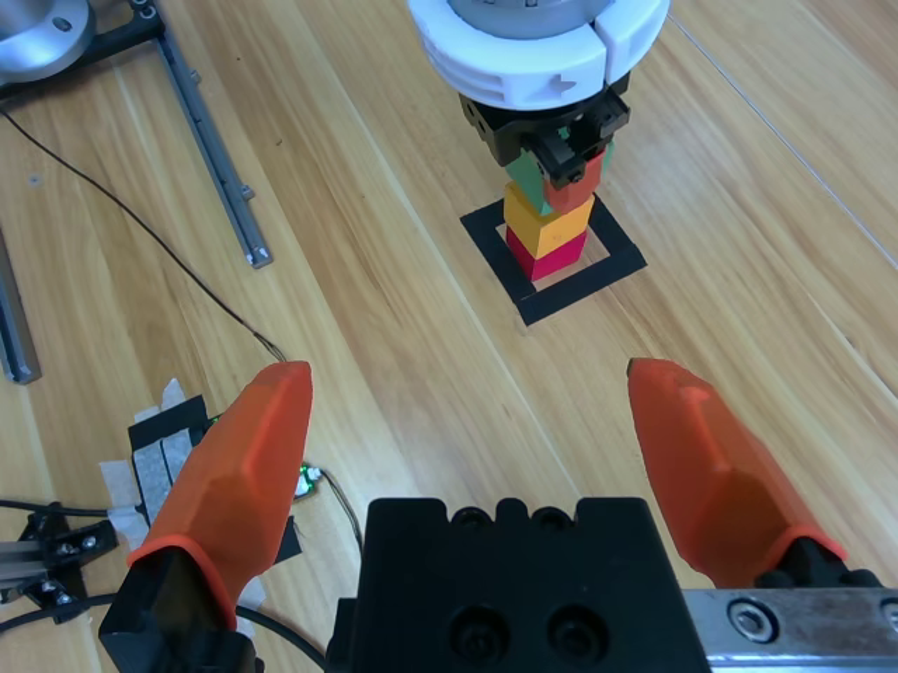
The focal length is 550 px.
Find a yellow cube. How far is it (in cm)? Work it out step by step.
Location: (543, 234)
Edge pixels: (503, 216), (583, 230)
Apparent size = √((583 − 503)² + (230 − 216)²) = 81 px
Actual size ≈ 5.3 cm
Distance from the camera = focal length × actual size ÷ apparent size = 550 × 5.3 ÷ 81 = 36.0 cm
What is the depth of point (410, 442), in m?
0.373
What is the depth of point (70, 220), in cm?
44.1
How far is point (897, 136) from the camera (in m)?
0.425
